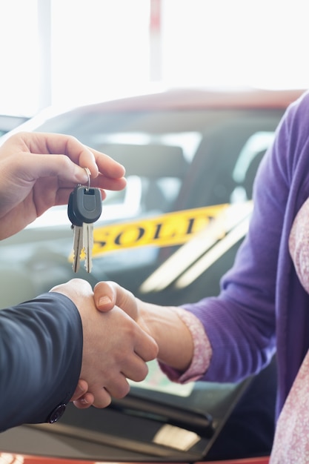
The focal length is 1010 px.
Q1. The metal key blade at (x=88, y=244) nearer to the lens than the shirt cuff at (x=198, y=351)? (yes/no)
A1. Yes.

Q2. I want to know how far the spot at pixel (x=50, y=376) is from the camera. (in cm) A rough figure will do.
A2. Approximately 84 cm.

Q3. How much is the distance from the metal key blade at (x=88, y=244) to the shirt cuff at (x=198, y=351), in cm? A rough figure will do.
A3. About 23 cm.

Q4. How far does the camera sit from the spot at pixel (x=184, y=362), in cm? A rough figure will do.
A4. Close to 106 cm.

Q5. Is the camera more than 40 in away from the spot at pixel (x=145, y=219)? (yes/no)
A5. Yes.

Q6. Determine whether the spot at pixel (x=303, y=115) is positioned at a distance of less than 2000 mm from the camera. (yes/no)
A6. Yes.

